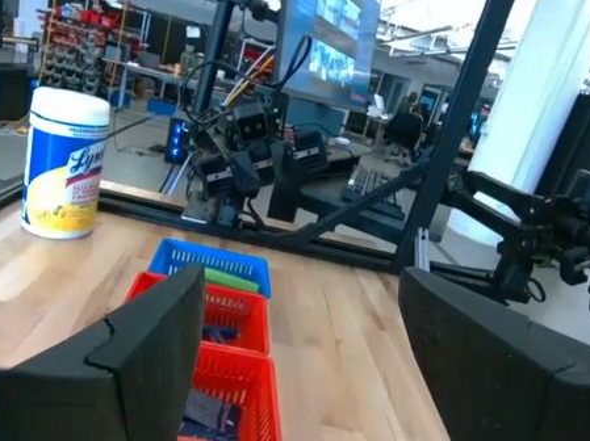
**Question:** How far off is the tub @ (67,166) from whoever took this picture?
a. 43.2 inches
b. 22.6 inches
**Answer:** b. 22.6 inches

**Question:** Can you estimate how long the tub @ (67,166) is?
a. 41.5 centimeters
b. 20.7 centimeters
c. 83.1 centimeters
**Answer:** b. 20.7 centimeters

